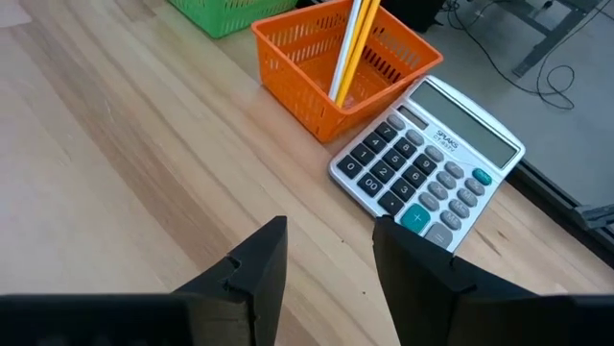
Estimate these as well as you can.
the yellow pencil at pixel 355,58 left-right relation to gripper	right
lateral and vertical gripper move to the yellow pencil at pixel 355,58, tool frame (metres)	0.037 to the right / 0.055 up
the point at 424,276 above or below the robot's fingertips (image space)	below
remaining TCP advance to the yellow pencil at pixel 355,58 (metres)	0.217
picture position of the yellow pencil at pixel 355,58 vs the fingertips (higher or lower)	higher
